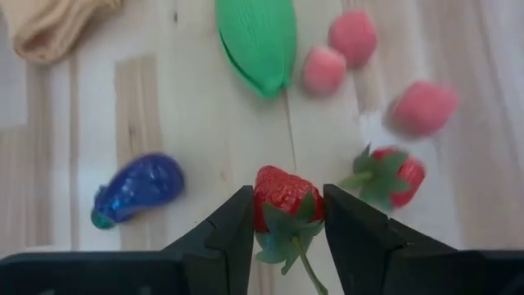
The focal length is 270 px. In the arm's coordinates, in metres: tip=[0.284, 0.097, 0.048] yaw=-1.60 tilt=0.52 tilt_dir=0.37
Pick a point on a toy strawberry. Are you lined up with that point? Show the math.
Toy strawberry: pixel (288, 199)
Going straight down, the gripper lands at: (288, 194)
Offset right in the image ≈ 0.002 m
Offset up in the image ≈ -0.001 m
Image right, in the arm's axes = (cos(yaw), sin(yaw)) = (cos(-1.60), sin(-1.60)) = (-0.029, -1.000)
Image up, in the arm's axes = (-sin(yaw), cos(yaw)) = (1.000, -0.029)
Move = offset right · image right + offset up · image up = 0.002 · (-0.029, -1.000) + (-0.001) · (1.000, -0.029) = (-0.001, -0.002) m
Goal = tip + move = (0.284, 0.097) + (-0.001, -0.002) = (0.283, 0.095) m
Distance to move = √((-0.001)² + (-0.002)²) = 0.002 m
Lined up (within 0.02 m)? 0.002 < 0.02, so yes
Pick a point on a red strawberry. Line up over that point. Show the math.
Red strawberry: pixel (412, 172)
Going straight down, the gripper lands at: (288, 194)
Offset right in the image ≈ 0.058 m
Offset up in the image ≈ 0.010 m
Image right, in the arm's axes = (cos(yaw), sin(yaw)) = (cos(-1.60), sin(-1.60)) = (-0.029, -1.000)
Image up, in the arm's axes = (-sin(yaw), cos(yaw)) = (1.000, -0.029)
Move = offset right · image right + offset up · image up = 0.058 · (-0.029, -1.000) + 0.010 · (1.000, -0.029) = (0.008, -0.058) m
Goal = tip + move = (0.284, 0.097) + (0.008, -0.058) = (0.292, 0.039) m
Distance to move = √(0.008² + (-0.058)²) = 0.059 m
Lined up before the move (within 0.02 m)? 0.059 ≥ 0.02, so no
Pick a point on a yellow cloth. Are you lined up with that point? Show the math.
Yellow cloth: pixel (46, 21)
Going straight down, the gripper lands at: (288, 194)
Offset right in the image ≈ -0.187 m
Offset up in the image ≈ 0.125 m
Image right, in the arm's axes = (cos(yaw), sin(yaw)) = (cos(-1.60), sin(-1.60)) = (-0.029, -1.000)
Image up, in the arm's axes = (-sin(yaw), cos(yaw)) = (1.000, -0.029)
Move = offset right · image right + offset up · image up = -0.187 · (-0.029, -1.000) + 0.125 · (1.000, -0.029) = (0.130, 0.183) m
Goal = tip + move = (0.284, 0.097) + (0.130, 0.183) = (0.414, 0.280) m
Distance to move = √(0.130² + 0.183²) = 0.224 m
Lined up (within 0.02 m)? 0.224 ≥ 0.02, so no
